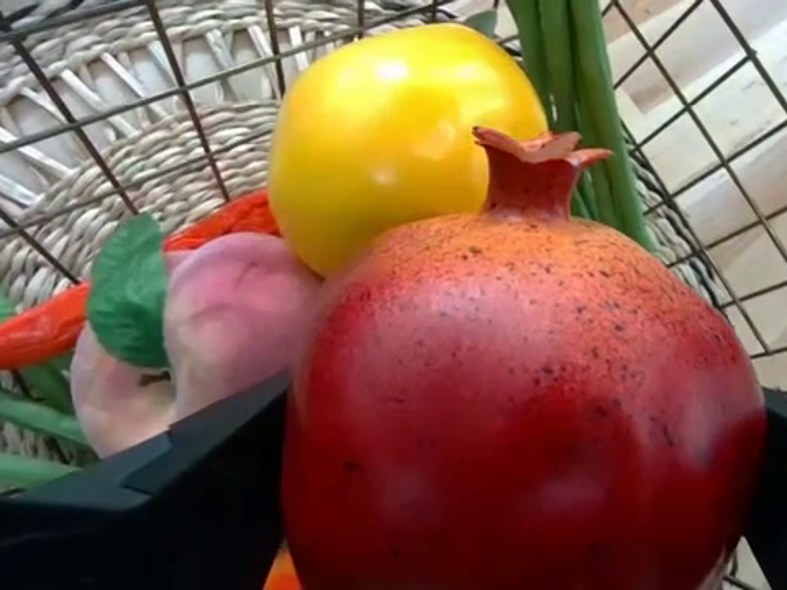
Need to know: does aligning with the pink-red fruit at x=236, y=320 require a leftward move of the jaws? (Y/N) Y.
How far to the side of the end effector does the red chilli at x=40, y=328 lie? I need it in inches. Left by 5.6 inches.
How far from the tips of my gripper is the red pomegranate at x=514, y=394? I need it in inches. Approximately 1.8 inches.
The crown at x=533, y=164: nearer than 4 inches to the end effector's fingertips? (Y/N) Y.
Teleop check: in the wrist view, should I jog up or down to line up with the pink-red fruit at x=236, y=320, and how far? I need it in inches. Up by 0.3 inches.
